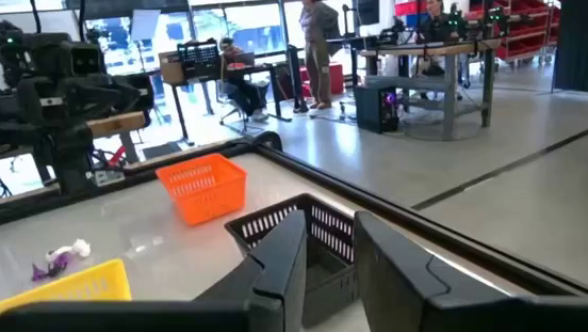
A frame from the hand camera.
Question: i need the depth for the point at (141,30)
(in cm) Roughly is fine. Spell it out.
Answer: Three hundred nine centimetres

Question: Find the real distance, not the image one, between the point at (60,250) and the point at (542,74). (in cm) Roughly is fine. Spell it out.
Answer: Five hundred fifty-nine centimetres

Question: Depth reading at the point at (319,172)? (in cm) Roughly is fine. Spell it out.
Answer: Sixty-two centimetres

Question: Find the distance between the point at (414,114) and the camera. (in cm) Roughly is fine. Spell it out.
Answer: Three hundred sixty-six centimetres

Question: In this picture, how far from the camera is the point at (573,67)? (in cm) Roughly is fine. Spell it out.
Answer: Three hundred thirty-six centimetres

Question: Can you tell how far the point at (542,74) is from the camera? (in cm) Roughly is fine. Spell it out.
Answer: Four hundred fifty-one centimetres

